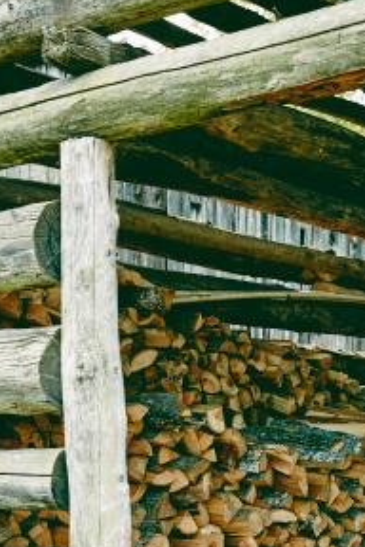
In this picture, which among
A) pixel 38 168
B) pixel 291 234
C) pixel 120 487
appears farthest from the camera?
pixel 291 234

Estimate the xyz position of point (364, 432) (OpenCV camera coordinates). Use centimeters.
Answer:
(93, 81, 512)

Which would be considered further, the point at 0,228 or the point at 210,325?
the point at 210,325

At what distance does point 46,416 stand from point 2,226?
1003mm

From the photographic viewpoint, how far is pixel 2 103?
3826 millimetres

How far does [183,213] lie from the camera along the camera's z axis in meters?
6.78

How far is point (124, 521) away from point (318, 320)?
3.05 m

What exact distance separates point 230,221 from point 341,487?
2.54 m

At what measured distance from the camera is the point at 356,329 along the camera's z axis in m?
6.36

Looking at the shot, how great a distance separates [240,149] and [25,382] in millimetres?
1790

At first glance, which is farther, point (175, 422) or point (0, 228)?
point (175, 422)

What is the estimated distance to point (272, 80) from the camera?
3.07 metres

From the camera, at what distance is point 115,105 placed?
3.42 m

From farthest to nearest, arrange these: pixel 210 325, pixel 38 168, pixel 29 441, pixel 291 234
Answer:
pixel 291 234, pixel 38 168, pixel 210 325, pixel 29 441

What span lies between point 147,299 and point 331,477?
1362 mm

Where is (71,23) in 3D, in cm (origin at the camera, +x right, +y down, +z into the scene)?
(-40, -90, 369)

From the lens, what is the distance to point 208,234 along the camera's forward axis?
5.42 m

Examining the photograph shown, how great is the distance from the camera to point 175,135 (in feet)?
14.9

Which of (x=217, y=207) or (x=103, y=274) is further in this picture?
(x=217, y=207)

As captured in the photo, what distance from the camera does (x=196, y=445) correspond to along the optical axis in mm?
4577

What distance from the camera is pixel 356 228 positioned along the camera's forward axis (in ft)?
18.4

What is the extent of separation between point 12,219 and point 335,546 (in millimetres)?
2597

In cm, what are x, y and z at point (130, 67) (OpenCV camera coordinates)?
(-17, -69, 343)
